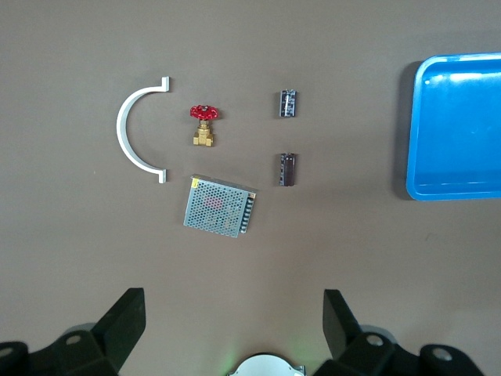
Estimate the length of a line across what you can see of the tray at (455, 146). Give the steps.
Actual size ≈ 26.4 cm
Edge pixels: (453, 55), (453, 199)
Size in pixels = 199 - 55 = 144 px
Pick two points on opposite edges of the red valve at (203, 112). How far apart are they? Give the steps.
Actual size ≈ 4.9 cm
Edge pixels: (190, 112), (218, 112)
Size in pixels = 218 - 190 = 28 px
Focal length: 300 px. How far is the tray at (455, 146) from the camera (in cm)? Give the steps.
Distance = focal length × actual size / size in pixels = 300 × 26.4 / 144 = 55.0 cm
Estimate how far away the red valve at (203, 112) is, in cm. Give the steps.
Distance = focal length × actual size / size in pixels = 300 × 4.9 / 28 = 52.5 cm
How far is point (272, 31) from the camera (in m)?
0.545
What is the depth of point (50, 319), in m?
0.696
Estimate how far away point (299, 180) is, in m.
0.613
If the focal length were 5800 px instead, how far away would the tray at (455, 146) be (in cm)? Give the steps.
Distance = focal length × actual size / size in pixels = 5800 × 26.4 / 144 = 1063.3 cm
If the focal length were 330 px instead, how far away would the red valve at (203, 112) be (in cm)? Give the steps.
Distance = focal length × actual size / size in pixels = 330 × 4.9 / 28 = 57.8 cm
